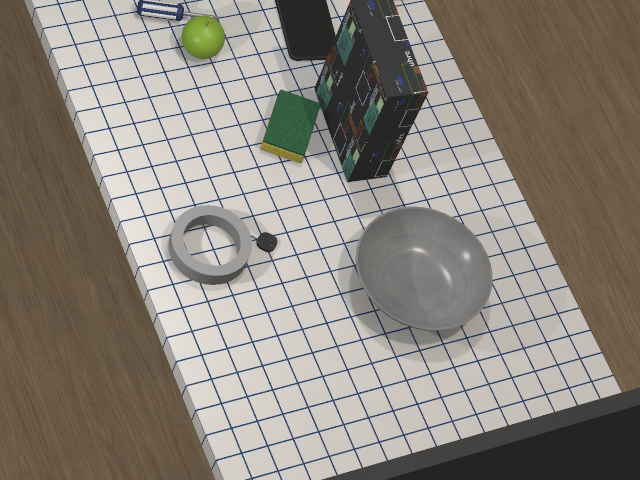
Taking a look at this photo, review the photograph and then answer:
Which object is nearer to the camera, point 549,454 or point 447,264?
point 549,454

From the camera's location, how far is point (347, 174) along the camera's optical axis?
2678 millimetres

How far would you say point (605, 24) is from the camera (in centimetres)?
385.0

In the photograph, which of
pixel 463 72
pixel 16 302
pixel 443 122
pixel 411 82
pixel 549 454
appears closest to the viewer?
pixel 549 454

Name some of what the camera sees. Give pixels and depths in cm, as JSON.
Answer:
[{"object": "sponge", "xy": [290, 126], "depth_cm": 267.9}]

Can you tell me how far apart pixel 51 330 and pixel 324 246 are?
753 millimetres

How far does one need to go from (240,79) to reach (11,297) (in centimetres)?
71.0

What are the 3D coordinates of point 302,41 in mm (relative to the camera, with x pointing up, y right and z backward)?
(280, -25, -2781)

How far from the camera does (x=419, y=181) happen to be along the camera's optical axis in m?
2.715

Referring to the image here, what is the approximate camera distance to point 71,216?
131.30 inches

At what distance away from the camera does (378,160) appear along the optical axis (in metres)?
2.656

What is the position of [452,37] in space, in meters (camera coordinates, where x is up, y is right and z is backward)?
(0.384, 0.251, -3.740)

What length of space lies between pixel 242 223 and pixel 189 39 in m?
0.287

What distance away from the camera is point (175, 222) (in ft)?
8.388

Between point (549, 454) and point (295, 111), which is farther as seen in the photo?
point (295, 111)

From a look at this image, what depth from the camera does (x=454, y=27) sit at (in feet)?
12.316

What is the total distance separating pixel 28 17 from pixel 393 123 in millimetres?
1157

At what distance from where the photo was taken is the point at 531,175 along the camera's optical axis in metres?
3.615
